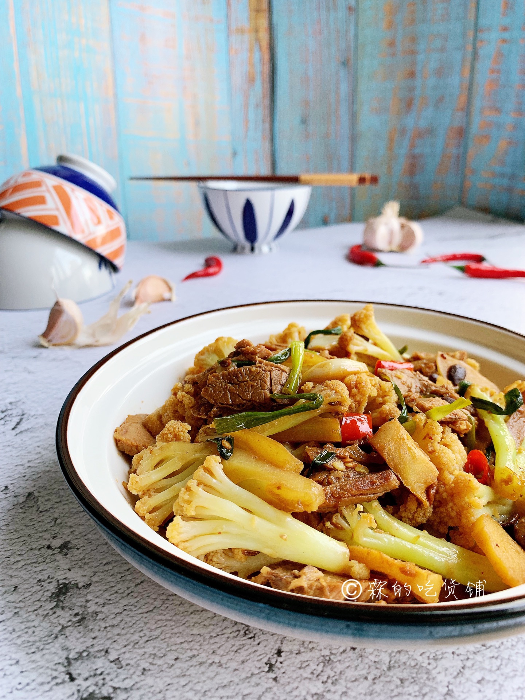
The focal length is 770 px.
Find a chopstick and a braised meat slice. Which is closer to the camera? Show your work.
Chopstick: pixel (279, 179), depth ≈ 72.5 cm
Braised meat slice: pixel (303, 580), depth ≈ 34.2 cm
Depths: 34.2 < 72.5
Answer: braised meat slice
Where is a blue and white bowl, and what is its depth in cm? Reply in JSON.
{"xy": [253, 210], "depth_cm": 72.4}
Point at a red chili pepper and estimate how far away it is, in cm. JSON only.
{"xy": [455, 257], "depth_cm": 74.9}
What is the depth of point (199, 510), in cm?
36.3
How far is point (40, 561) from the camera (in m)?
0.371
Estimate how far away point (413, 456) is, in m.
0.375
